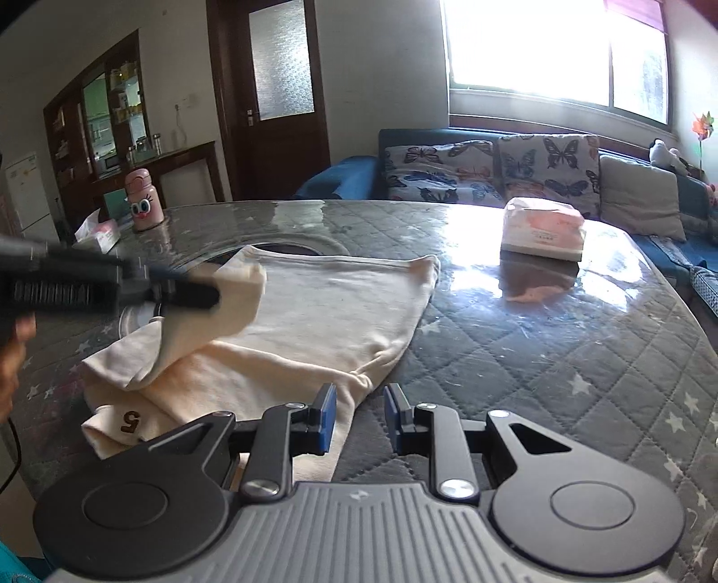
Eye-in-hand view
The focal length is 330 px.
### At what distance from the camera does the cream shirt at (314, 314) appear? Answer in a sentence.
The photo places the cream shirt at (314, 314) at a depth of 0.33 m.

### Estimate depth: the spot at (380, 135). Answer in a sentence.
Seen from the camera, the spot at (380, 135) lies at a depth of 1.81 m.

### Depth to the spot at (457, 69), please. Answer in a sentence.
Relative to the camera, the spot at (457, 69) sits at a depth of 2.04 m.

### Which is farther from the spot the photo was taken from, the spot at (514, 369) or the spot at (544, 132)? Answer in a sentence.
Of the pair the spot at (514, 369) and the spot at (544, 132), the one farther out is the spot at (544, 132).

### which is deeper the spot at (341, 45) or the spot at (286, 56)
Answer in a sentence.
Of the spot at (341, 45) and the spot at (286, 56), the more remote from the camera is the spot at (286, 56).

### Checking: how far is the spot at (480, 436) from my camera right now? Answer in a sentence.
The distance from the camera to the spot at (480, 436) comes out to 0.09 m.

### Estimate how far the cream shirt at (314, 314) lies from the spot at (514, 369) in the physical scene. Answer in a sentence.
A string stretched from the spot at (514, 369) to the cream shirt at (314, 314) would measure 0.19 m.

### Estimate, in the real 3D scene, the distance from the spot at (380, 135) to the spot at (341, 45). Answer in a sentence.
The spot at (341, 45) lies at a distance from the spot at (380, 135) of about 0.69 m.

